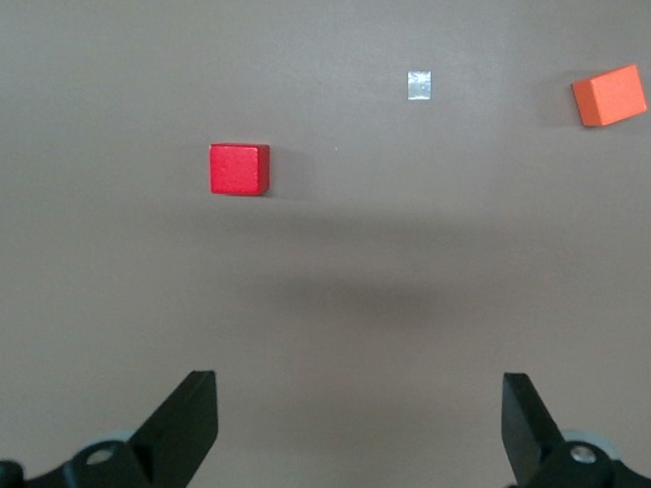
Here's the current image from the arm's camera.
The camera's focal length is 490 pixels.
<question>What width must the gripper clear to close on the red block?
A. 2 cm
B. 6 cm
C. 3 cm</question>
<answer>B.</answer>
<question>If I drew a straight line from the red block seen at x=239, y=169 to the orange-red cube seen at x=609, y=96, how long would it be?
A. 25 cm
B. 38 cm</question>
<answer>B.</answer>
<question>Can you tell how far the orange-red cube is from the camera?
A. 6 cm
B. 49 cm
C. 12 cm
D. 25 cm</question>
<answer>B.</answer>
